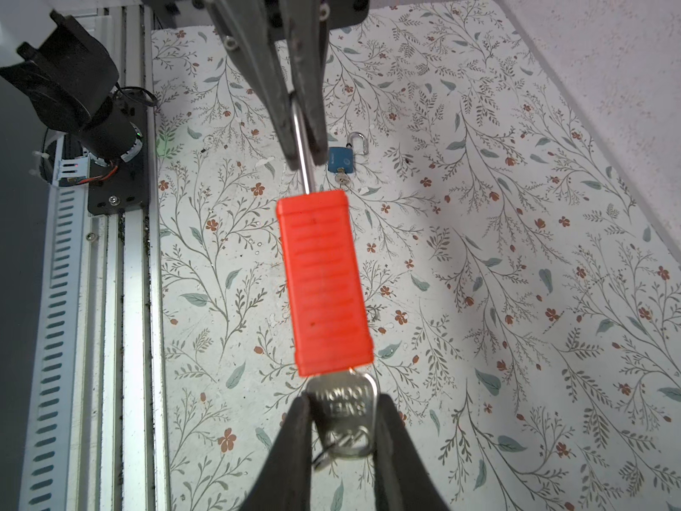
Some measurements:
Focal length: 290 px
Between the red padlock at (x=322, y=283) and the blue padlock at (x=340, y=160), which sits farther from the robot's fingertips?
blue padlock
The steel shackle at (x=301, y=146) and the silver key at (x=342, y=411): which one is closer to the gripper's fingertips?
silver key
